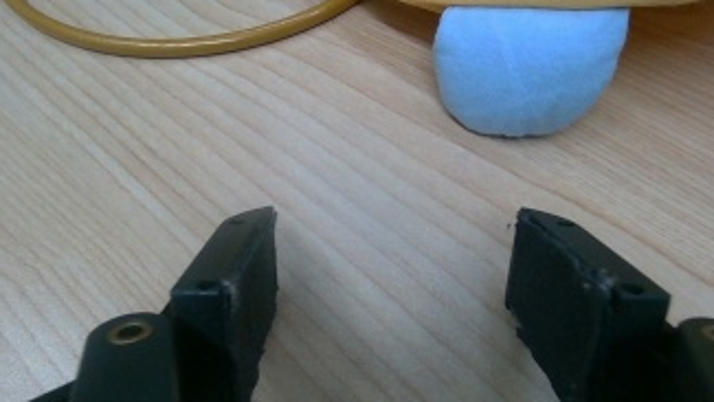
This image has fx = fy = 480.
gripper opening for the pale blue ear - 31 mm.
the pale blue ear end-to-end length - 44 mm.
